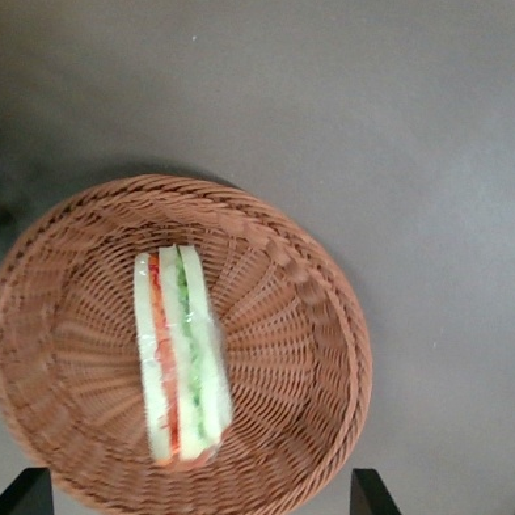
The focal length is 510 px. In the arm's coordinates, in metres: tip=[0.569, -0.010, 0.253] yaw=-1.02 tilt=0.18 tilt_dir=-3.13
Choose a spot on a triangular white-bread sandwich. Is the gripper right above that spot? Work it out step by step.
Triangular white-bread sandwich: at (182, 366)
Where the gripper would land: (253, 285)
Gap right in the picture: about -0.040 m
Gap up in the picture: about -0.033 m
Picture right, in the arm's axes = (cos(yaw), sin(yaw)) = (cos(-1.02), sin(-1.02)) = (0.523, -0.852)
Picture up, in the arm's axes = (-sin(yaw), cos(yaw)) = (0.852, 0.523)
Move = gap right * picture right + gap up * picture up = -0.040 * (0.523, -0.852) + (-0.033) * (0.852, 0.523) = (-0.049, 0.017) m
Target = tip + move = (0.569, -0.010) + (-0.049, 0.017) = (0.520, 0.007) m
Distance to move = sqrt((-0.049)^2 + 0.017^2) = 0.052 m
Lined up (within 0.02 m)? 0.052 >= 0.02, so no
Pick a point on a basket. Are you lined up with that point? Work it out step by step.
Basket: at (60, 349)
Where the gripper would land: (253, 285)
Gap right in the picture: about -0.160 m
Gap up in the picture: about -0.059 m
Picture right, in the arm's axes = (cos(yaw), sin(yaw)) = (cos(-1.02), sin(-1.02)) = (0.523, -0.852)
Picture up, in the arm's axes = (-sin(yaw), cos(yaw)) = (0.852, 0.523)
Move = gap right * picture right + gap up * picture up = -0.160 * (0.523, -0.852) + (-0.059) * (0.852, 0.523) = (-0.134, 0.105) m
Target = tip + move = (0.569, -0.010) + (-0.134, 0.105) = (0.435, 0.095) m
Distance to move = sqrt((-0.134)^2 + 0.105^2) = 0.170 m
Lined up (within 0.02 m)? 0.170 >= 0.02, so no
